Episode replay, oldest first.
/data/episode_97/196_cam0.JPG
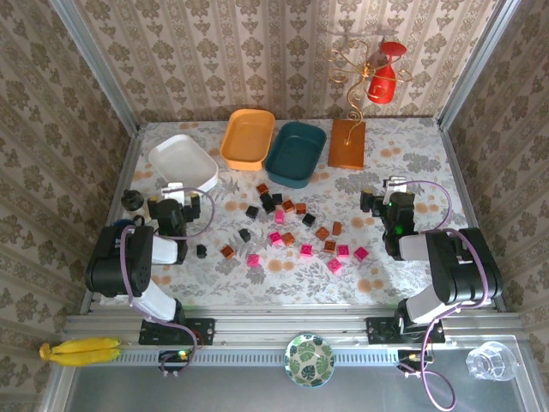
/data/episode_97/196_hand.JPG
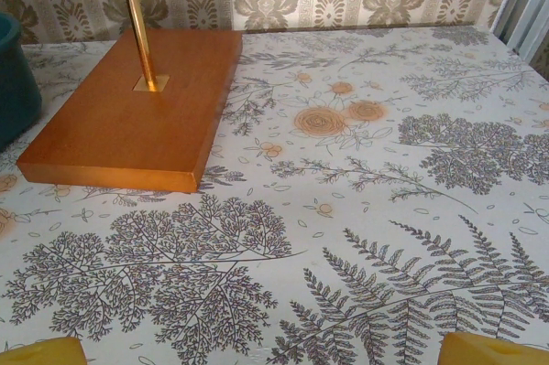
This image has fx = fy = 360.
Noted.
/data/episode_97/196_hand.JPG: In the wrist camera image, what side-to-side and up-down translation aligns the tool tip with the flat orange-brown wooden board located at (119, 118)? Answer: 10.2 cm to the left / 2.7 cm up
